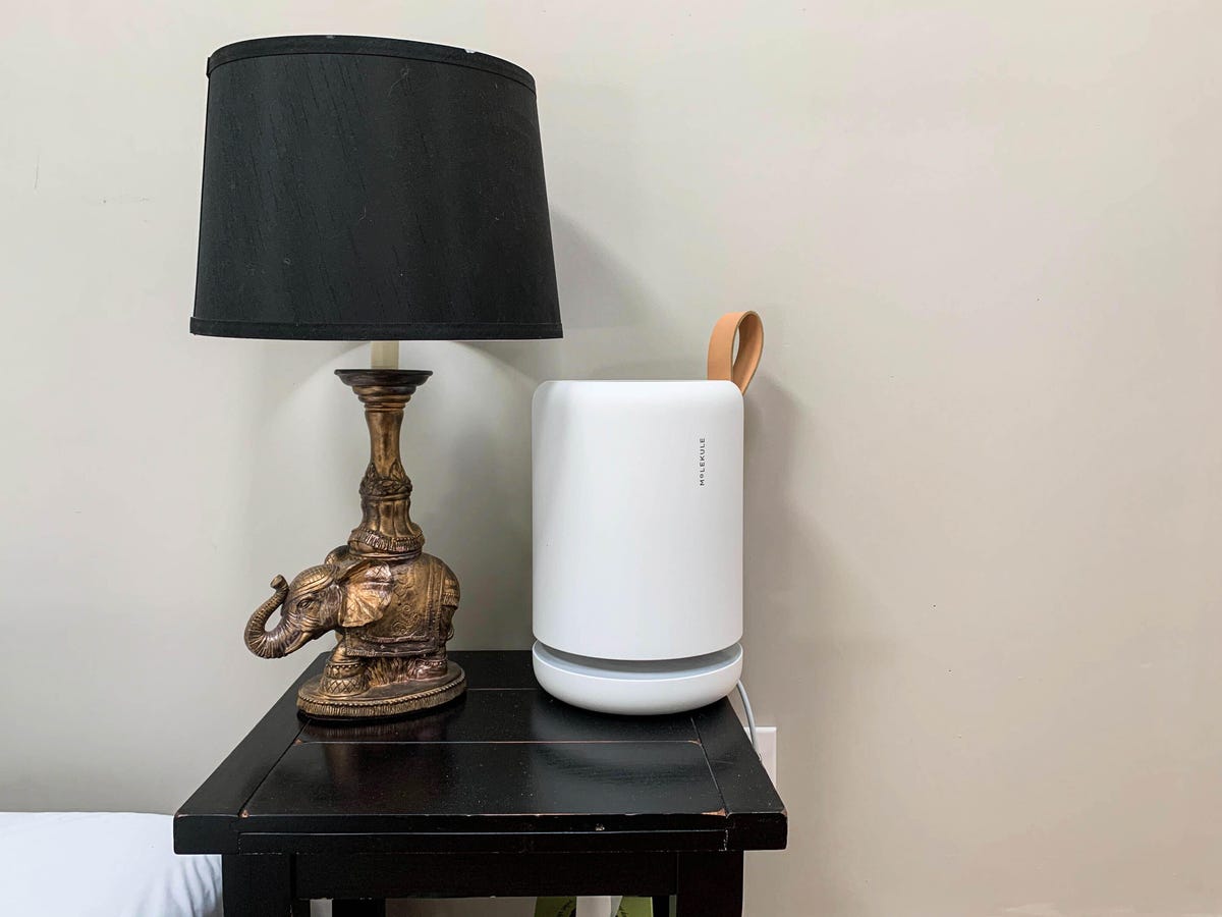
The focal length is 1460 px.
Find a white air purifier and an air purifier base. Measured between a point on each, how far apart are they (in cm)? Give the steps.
White air purifier: pixel (643, 537), depth ≈ 140.8 cm
Air purifier base: pixel (636, 681), depth ≈ 142.7 cm
Gap across the image ≈ 14.2 cm
Depth gap = 142.7 - 140.8 = 1.9 cm
Straight-line distance = sqrt(gap across the image^2 + depth gap^2) = sqrt(14.2^2 + 1.9^2) = 14.3 cm
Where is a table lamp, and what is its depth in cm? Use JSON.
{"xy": [377, 265], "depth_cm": 129.2}
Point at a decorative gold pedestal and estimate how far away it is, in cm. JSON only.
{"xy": [373, 587], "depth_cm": 145.1}
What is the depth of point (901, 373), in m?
1.678
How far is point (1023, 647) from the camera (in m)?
1.715
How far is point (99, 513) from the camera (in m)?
1.670
